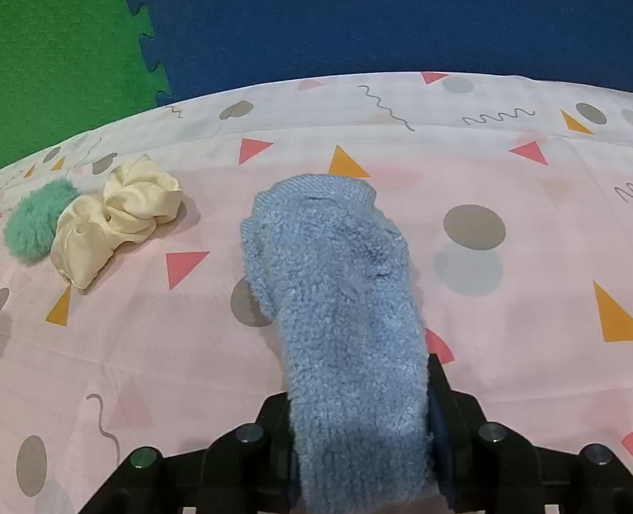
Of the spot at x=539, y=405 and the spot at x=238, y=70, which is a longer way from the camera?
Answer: The spot at x=238, y=70
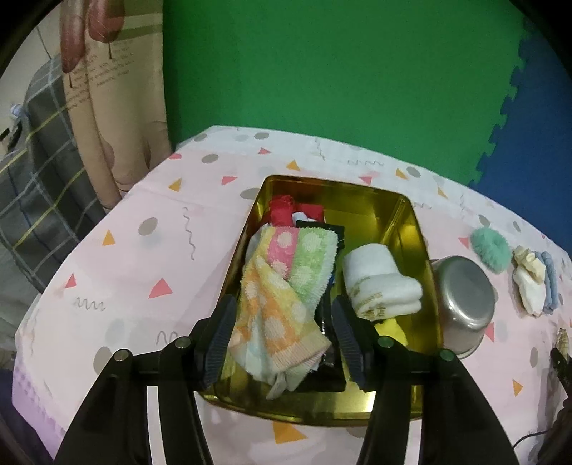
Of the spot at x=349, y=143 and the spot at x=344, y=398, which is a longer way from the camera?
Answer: The spot at x=349, y=143
